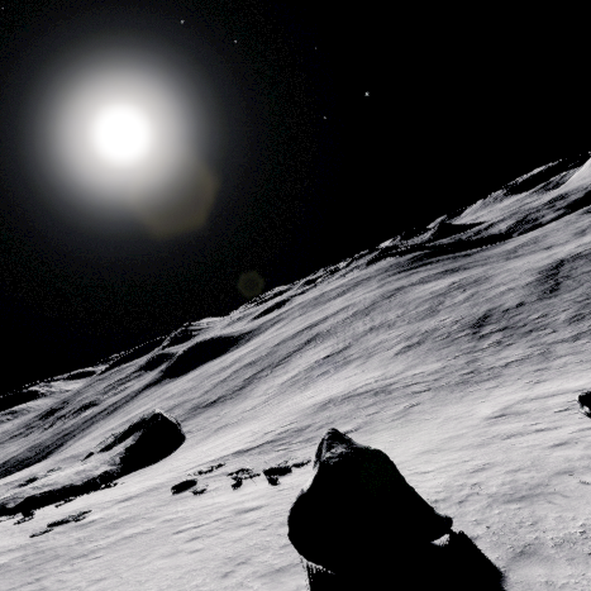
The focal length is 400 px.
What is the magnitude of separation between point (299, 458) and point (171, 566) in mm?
9363

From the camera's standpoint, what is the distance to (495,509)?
352 inches

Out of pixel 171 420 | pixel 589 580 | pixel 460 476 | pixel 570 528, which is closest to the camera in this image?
pixel 589 580

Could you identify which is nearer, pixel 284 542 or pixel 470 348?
pixel 284 542

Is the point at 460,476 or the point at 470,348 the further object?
the point at 470,348

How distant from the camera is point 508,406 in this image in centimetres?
1881

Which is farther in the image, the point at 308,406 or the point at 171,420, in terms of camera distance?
the point at 171,420

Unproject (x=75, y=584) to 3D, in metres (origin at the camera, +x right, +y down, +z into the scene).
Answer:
(-6.35, 8.36, 10.89)

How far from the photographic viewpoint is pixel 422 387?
27197 millimetres

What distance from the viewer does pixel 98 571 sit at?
37.3ft

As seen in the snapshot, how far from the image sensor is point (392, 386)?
30.0 metres

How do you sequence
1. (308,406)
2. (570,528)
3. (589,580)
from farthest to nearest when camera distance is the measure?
1. (308,406)
2. (570,528)
3. (589,580)

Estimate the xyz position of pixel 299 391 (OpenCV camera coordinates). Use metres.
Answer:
(0.40, 11.53, 46.72)

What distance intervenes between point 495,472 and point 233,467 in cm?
1514

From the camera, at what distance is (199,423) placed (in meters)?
59.3

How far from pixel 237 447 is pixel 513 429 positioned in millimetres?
18955

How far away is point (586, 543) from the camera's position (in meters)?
6.86

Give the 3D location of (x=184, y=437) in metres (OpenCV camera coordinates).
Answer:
(-14.95, 19.24, 52.51)

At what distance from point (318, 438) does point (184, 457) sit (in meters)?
16.1

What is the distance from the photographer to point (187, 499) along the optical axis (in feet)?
56.9

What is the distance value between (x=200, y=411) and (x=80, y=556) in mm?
54866

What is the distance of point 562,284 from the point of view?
4342 cm

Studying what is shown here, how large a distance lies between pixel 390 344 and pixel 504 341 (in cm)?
1613
